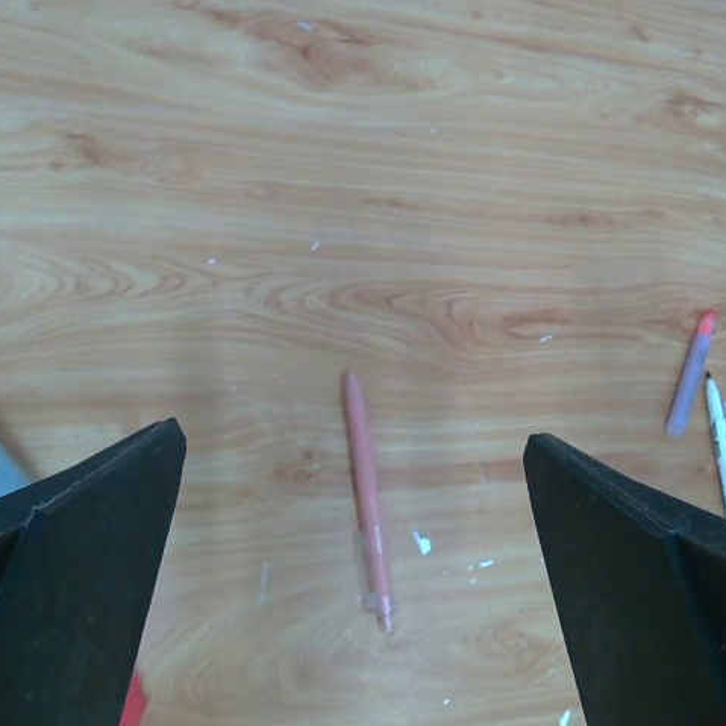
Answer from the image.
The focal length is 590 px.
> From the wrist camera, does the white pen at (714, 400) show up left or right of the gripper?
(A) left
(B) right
B
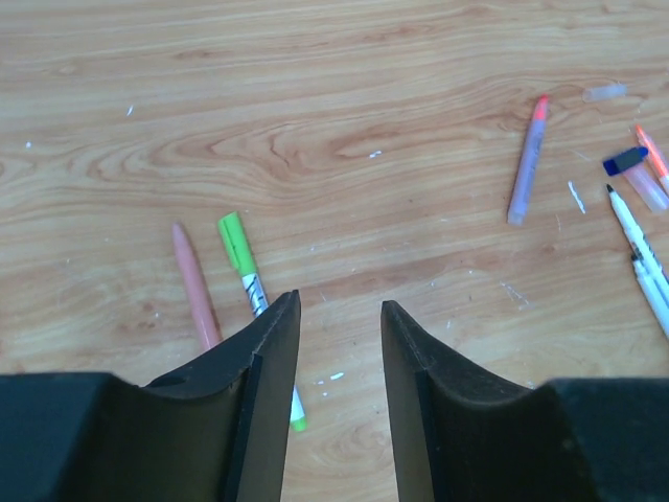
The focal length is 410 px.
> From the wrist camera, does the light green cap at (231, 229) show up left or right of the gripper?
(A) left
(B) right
A
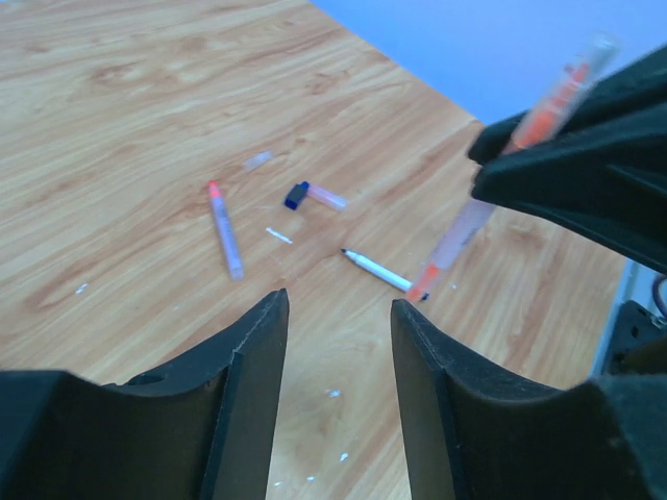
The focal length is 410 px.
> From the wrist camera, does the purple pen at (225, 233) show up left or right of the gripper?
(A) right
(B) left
B
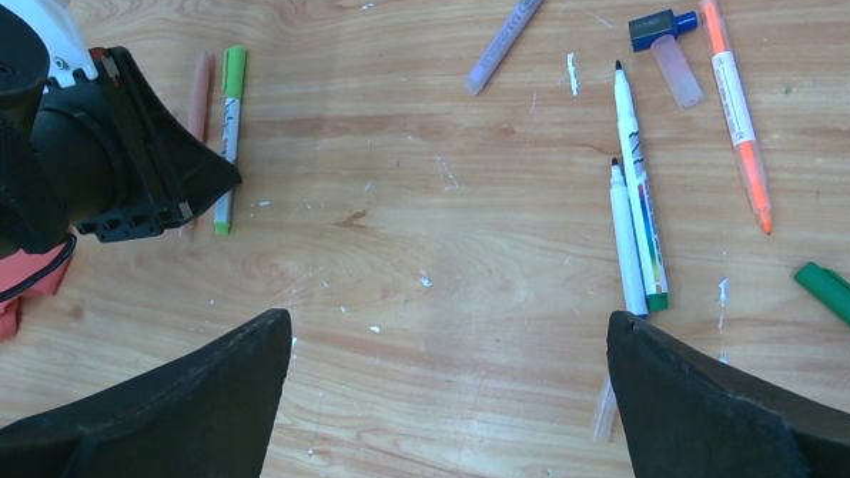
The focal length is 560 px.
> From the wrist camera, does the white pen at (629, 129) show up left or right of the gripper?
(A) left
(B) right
B
